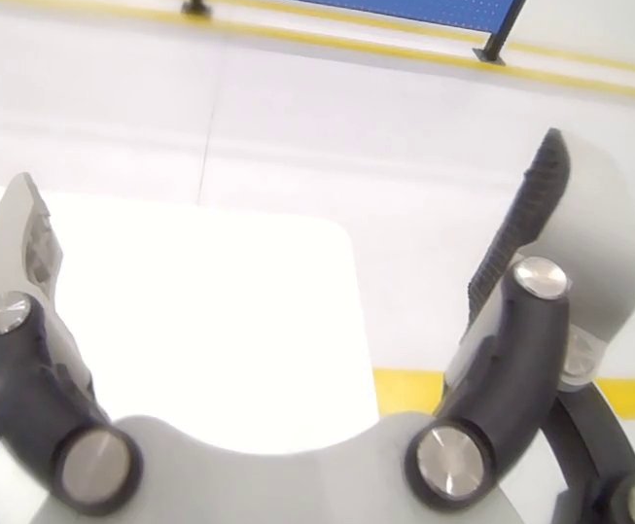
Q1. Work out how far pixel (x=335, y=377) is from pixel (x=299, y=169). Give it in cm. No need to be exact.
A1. 112 centimetres

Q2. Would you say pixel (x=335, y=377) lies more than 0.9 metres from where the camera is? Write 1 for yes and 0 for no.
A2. 0

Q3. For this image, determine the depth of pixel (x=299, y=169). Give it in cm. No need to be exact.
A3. 146 centimetres

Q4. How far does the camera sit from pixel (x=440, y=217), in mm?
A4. 1481 millimetres

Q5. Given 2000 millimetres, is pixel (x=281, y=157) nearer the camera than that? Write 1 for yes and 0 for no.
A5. 1

